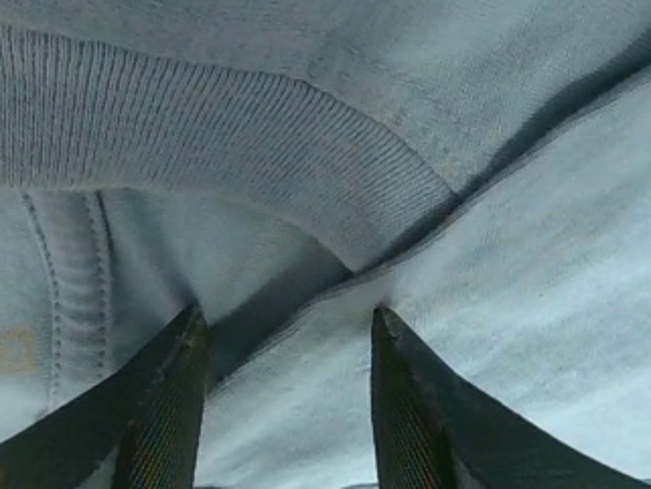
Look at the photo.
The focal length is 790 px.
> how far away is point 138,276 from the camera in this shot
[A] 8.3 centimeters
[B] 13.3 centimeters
[B] 13.3 centimeters
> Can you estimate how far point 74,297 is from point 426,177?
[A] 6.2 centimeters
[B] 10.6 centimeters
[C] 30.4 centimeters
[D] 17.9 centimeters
[A] 6.2 centimeters
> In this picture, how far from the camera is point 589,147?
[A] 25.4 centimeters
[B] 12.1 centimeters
[B] 12.1 centimeters
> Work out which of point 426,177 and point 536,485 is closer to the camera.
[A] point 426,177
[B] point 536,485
[B] point 536,485
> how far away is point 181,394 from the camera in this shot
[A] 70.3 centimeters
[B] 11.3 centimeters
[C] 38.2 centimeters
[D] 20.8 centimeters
[B] 11.3 centimeters
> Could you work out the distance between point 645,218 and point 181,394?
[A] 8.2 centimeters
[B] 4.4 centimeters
[A] 8.2 centimeters
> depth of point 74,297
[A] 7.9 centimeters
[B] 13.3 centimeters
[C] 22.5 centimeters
[B] 13.3 centimeters
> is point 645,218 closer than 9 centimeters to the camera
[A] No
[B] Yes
[A] No
